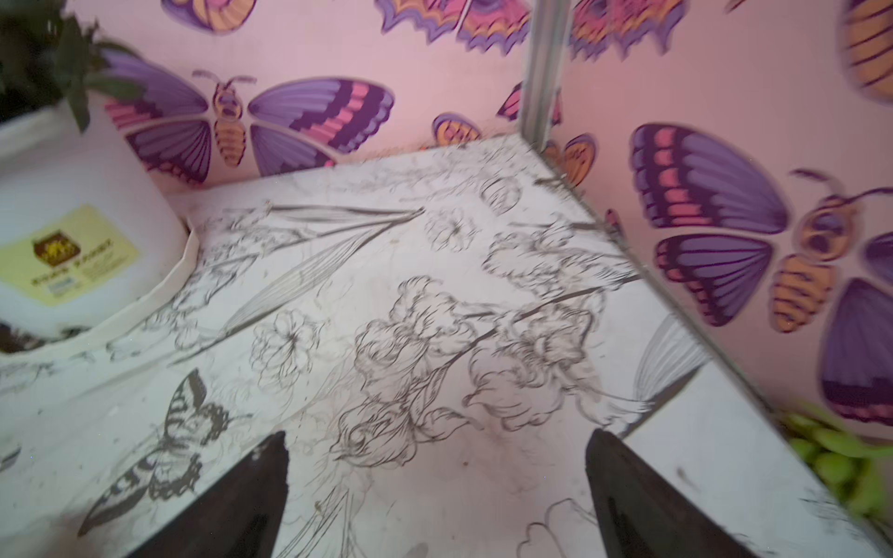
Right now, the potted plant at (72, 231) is 28 centimeters from the gripper tips.
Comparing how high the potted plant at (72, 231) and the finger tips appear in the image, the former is higher.
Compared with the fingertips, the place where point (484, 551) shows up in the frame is lower.
